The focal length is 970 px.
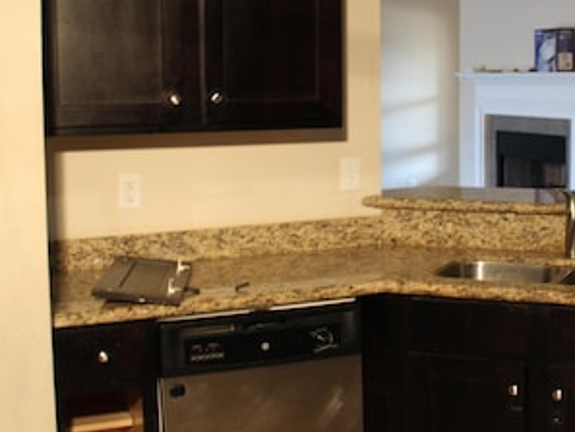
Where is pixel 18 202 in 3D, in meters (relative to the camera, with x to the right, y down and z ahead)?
(-0.70, -0.04, 2.63)

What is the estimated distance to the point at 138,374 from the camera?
2778 mm

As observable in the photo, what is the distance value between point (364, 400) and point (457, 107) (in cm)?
682

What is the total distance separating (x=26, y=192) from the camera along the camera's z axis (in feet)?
8.63

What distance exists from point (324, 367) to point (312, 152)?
35.8 inches

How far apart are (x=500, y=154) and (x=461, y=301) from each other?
478cm

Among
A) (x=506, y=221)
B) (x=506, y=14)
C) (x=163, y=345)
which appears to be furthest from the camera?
(x=506, y=14)

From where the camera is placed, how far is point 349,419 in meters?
2.96

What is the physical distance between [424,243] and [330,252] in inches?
13.8

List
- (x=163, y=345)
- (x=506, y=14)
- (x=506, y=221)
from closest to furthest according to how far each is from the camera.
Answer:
(x=163, y=345) < (x=506, y=221) < (x=506, y=14)

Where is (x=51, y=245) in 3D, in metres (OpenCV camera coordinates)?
(-0.76, 0.09, 3.22)

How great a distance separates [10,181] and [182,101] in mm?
633

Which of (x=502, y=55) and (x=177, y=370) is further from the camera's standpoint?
(x=502, y=55)

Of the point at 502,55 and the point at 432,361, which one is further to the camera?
the point at 502,55

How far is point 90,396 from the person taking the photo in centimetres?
311

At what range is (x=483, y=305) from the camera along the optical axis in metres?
2.87

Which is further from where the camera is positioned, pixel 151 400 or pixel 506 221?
pixel 506 221

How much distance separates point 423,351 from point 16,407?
117 centimetres

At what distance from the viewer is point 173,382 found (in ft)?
9.10

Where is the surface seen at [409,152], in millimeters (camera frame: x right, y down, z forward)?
(1181, -618, 9311)

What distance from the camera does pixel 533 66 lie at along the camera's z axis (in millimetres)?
6705

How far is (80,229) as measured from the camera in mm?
3262

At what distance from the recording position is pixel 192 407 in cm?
280
